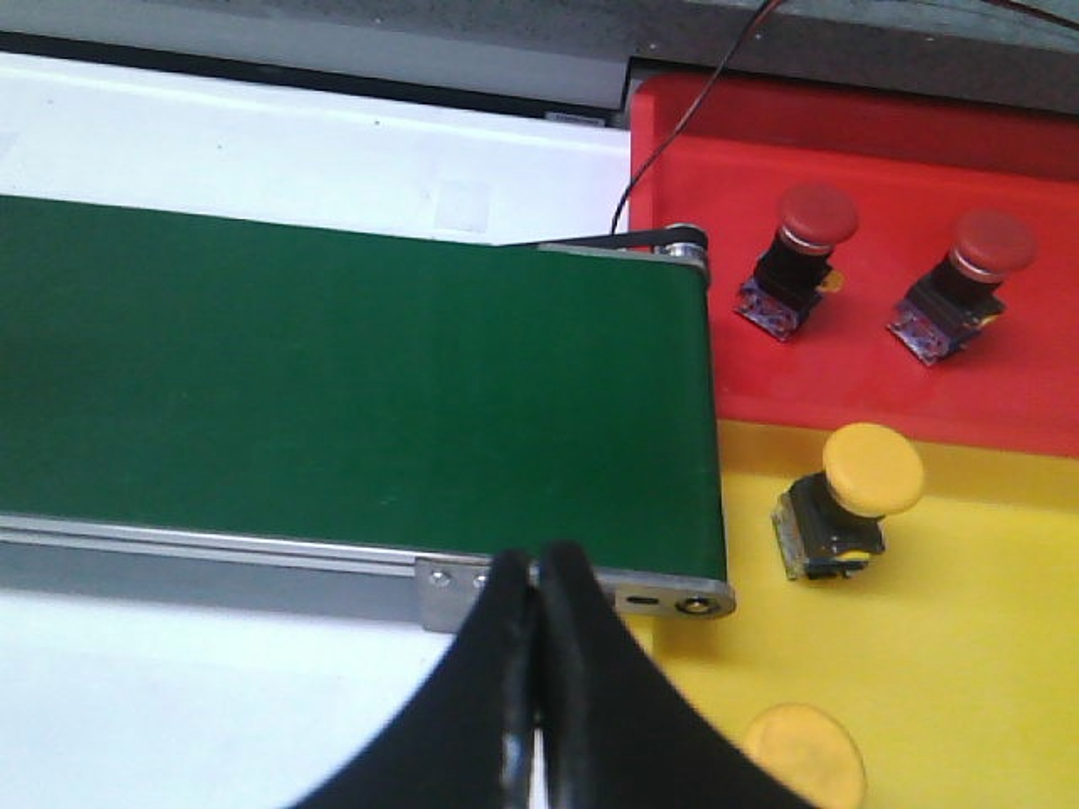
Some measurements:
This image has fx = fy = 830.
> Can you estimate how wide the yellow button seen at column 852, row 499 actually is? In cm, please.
~3.6 cm
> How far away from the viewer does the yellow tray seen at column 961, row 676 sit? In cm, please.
~34.3 cm
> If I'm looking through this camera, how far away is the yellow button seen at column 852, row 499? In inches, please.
~12.0 in
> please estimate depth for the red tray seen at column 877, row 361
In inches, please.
~17.2 in
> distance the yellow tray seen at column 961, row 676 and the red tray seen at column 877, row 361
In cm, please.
~16.1 cm
